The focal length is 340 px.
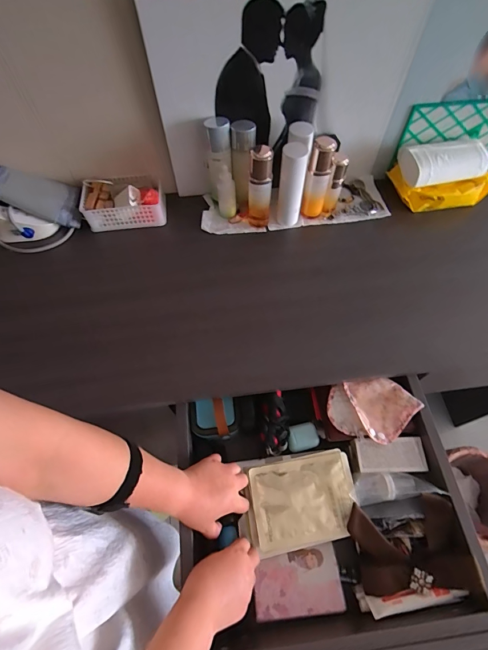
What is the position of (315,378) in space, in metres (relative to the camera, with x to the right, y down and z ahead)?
(0.124, 0.092, 0.582)

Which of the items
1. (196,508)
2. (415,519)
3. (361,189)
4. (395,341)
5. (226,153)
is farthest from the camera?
(361,189)

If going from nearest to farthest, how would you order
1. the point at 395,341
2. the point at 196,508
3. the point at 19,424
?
the point at 19,424, the point at 196,508, the point at 395,341

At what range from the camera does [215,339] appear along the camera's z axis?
1.968 feet

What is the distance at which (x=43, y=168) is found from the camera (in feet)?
2.384

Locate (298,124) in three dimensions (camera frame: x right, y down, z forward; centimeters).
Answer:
(10.3, -37.4, 63.1)

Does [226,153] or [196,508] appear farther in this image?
[226,153]

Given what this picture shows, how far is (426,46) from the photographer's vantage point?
22.38 inches

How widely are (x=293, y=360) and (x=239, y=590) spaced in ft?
1.095

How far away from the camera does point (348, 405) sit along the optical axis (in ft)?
1.890

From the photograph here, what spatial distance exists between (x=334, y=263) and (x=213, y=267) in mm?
242

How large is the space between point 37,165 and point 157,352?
1.603 ft

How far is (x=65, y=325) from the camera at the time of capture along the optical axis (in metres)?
0.633

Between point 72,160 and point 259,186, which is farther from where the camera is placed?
point 72,160

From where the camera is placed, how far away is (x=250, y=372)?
0.573m

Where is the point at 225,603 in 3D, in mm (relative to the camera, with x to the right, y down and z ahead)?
(-22, 344, 415)

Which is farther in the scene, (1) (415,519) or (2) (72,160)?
(2) (72,160)

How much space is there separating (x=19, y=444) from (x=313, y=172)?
2.012 ft

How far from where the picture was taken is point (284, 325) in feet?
2.037

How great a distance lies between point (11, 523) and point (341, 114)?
772mm

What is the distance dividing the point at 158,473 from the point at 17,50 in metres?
0.611

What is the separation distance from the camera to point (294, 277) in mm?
664

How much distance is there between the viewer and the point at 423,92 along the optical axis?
0.637 meters
